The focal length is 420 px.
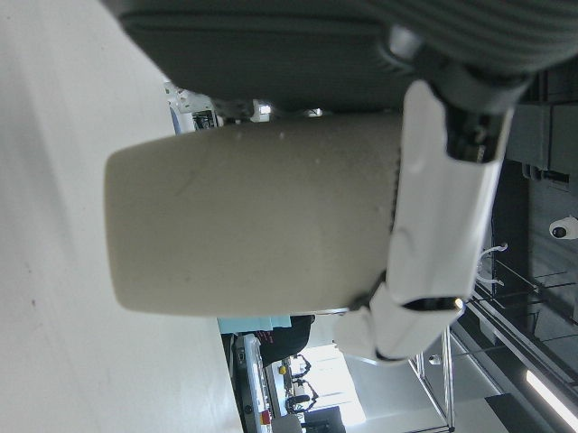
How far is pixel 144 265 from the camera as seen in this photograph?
178 mm

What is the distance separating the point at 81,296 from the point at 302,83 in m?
0.22

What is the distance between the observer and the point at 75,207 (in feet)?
0.91

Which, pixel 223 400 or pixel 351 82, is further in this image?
pixel 223 400

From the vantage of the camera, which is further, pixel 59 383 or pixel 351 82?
pixel 59 383

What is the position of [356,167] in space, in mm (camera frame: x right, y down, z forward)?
(21, -15, 131)

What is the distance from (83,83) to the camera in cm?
32.4

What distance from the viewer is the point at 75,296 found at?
259 mm

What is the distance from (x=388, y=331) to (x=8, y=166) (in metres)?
0.20

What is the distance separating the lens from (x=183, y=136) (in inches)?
6.91

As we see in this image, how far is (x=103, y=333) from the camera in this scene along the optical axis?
0.29m

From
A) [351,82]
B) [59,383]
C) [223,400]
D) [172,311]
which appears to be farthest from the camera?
[223,400]

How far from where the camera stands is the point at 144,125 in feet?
1.53

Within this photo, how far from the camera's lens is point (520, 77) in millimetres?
85

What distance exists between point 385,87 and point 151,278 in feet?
0.40

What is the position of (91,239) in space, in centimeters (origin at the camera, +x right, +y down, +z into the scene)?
(-14.0, 1.7, 29.4)

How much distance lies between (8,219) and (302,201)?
0.502 feet

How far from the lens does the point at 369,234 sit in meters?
0.15

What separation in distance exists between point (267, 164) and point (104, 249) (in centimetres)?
21.9

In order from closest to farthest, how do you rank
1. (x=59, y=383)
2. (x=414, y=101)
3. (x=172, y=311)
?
1. (x=414, y=101)
2. (x=172, y=311)
3. (x=59, y=383)

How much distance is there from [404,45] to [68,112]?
0.879ft

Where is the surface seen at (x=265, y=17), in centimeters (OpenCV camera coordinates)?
(-0.6, -4.8, 10.1)

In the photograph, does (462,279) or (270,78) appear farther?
(462,279)
